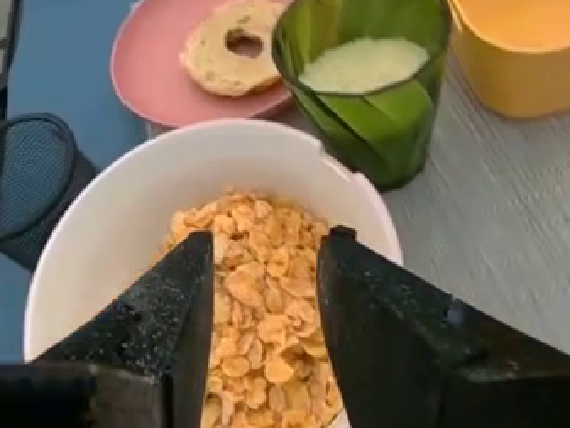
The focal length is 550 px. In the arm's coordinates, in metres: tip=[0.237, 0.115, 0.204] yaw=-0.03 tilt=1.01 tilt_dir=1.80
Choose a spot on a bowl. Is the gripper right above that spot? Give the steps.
Bowl: at (219, 183)
Spot straight below the gripper: (390, 417)
Error right in the image ≈ -0.065 m
Error up in the image ≈ 0.113 m
Image right, in the arm's axes = (cos(yaw), sin(yaw)) = (cos(-0.03), sin(-0.03)) = (1.000, -0.030)
Image up, in the arm's axes = (-sin(yaw), cos(yaw)) = (0.030, 1.000)
Move = error right × image right + error up × image up = -0.065 × (1.000, -0.030) + 0.113 × (0.030, 1.000) = (-0.062, 0.115) m
Target = tip + move = (0.237, 0.115) + (-0.062, 0.115) = (0.175, 0.230) m
Length of the move = √((-0.062)² + 0.115²) = 0.131 m
Lined up (within 0.02 m)? 0.131 ≥ 0.02, so no
